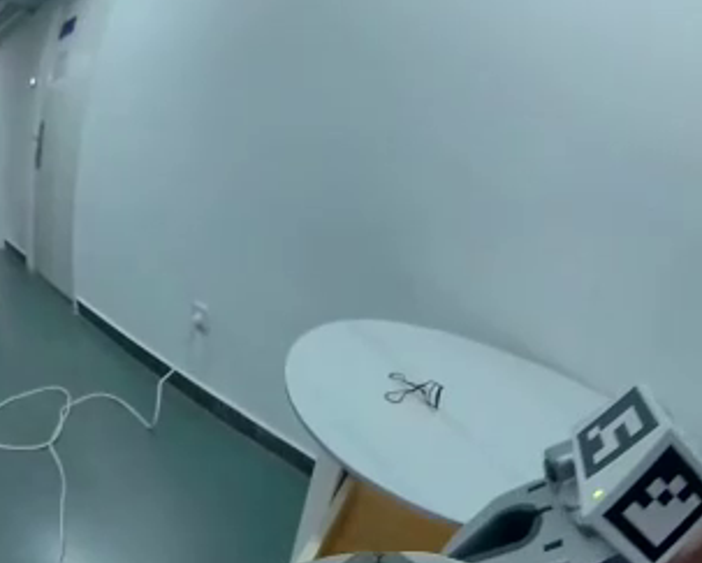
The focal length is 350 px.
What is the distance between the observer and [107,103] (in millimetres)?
1575

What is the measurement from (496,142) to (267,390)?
3.484 feet

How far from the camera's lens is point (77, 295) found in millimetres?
1918

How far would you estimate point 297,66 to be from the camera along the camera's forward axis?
1053mm

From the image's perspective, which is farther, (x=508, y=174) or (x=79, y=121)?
(x=79, y=121)

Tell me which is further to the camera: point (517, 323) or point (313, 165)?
point (313, 165)

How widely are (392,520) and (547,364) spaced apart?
0.567m

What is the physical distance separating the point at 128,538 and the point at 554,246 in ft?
4.556

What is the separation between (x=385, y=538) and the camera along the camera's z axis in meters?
0.445

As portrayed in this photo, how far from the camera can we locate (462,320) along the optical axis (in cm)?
87.8

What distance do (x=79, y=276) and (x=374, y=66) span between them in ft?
6.477

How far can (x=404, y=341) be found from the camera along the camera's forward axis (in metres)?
0.668

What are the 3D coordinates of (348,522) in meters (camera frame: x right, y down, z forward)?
(-0.007, 0.380, 0.469)

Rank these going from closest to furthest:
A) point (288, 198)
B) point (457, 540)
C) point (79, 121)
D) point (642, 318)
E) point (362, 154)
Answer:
1. point (457, 540)
2. point (642, 318)
3. point (362, 154)
4. point (288, 198)
5. point (79, 121)

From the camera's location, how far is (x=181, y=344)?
4.740 ft

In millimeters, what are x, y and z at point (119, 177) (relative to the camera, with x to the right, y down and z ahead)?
(-1082, -543, 1555)

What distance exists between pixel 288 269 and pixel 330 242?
0.577 ft

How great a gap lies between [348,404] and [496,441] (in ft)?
0.689

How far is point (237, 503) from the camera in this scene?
97.9 cm

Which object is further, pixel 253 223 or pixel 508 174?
pixel 253 223

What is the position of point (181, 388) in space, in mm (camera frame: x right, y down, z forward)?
(-780, 452, 1465)

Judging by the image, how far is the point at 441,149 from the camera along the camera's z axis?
2.872ft

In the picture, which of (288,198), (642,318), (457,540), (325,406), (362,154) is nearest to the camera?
(457,540)
